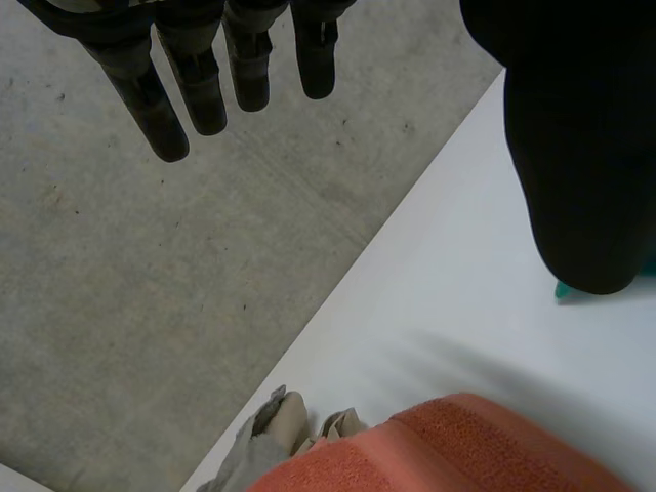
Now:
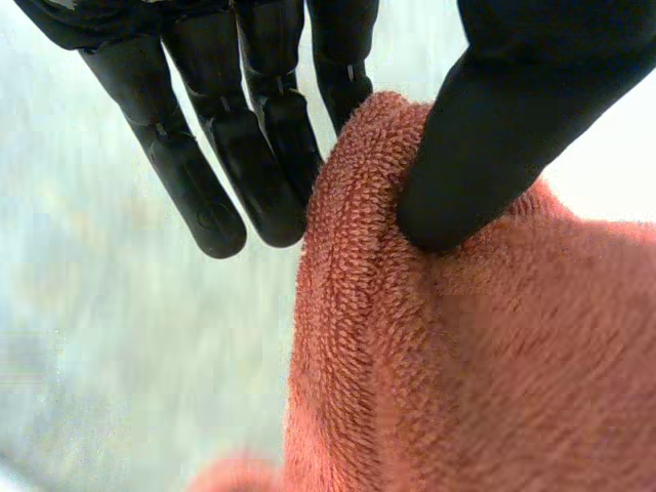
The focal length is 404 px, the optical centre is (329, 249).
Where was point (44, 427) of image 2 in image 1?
out of view
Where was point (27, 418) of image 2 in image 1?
out of view
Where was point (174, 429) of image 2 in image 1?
[108, 390]
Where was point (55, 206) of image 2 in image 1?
out of view
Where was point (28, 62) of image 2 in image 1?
out of view
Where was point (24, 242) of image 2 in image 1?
out of view
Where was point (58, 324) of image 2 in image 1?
out of view
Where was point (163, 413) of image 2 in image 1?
[96, 377]
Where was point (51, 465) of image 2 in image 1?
out of view
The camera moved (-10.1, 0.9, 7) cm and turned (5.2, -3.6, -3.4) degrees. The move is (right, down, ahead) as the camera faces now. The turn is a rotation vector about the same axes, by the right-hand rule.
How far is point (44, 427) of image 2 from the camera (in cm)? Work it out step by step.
In image 1: out of view, so can't triangulate
Depth ~ 48.0 cm
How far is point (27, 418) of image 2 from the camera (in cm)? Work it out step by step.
In image 1: out of view, so can't triangulate
Depth ~ 47.6 cm
